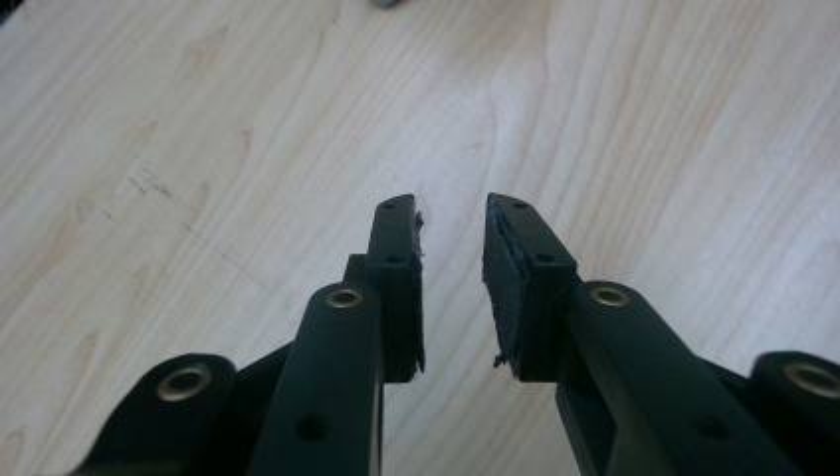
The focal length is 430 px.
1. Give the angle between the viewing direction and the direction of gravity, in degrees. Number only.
24
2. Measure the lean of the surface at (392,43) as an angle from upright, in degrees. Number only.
90
